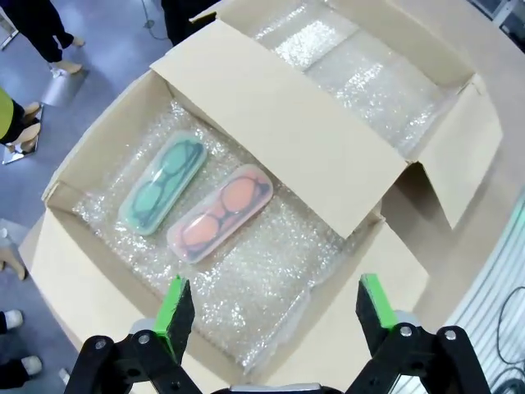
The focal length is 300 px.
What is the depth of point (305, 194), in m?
0.346
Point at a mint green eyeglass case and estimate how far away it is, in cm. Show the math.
Location: (162, 184)
Opposite edges: (129, 228), (197, 136)
Apparent size = sqrt((197 - 129)^2 + (228 - 136)^2) = 114 px
True size ≈ 17.2 cm
Distance = focal length * true size / apparent size = 300 * 17.2 / 114 = 45.3 cm
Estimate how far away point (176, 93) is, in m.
0.438
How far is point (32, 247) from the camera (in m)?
0.416
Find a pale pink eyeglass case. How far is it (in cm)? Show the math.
Location: (220, 213)
Opposite edges: (175, 253), (265, 174)
Apparent size = sqrt((265 - 175)^2 + (253 - 174)^2) = 120 px
True size ≈ 17.3 cm
Distance = focal length * true size / apparent size = 300 * 17.3 / 120 = 43.2 cm
